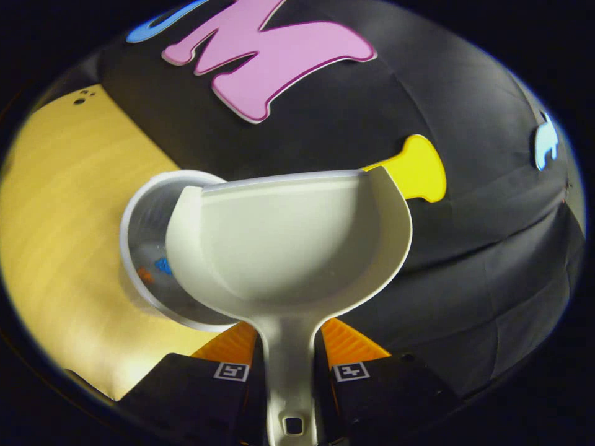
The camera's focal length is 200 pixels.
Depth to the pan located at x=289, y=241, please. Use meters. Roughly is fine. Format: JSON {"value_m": 0.16}
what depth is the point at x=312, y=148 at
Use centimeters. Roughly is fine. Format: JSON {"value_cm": 36}
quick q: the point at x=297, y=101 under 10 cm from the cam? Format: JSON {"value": false}
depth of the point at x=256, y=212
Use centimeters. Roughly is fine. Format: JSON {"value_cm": 17}
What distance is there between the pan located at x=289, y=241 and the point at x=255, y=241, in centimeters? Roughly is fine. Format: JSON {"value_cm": 3}
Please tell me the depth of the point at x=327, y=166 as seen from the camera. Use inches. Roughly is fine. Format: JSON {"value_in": 15}
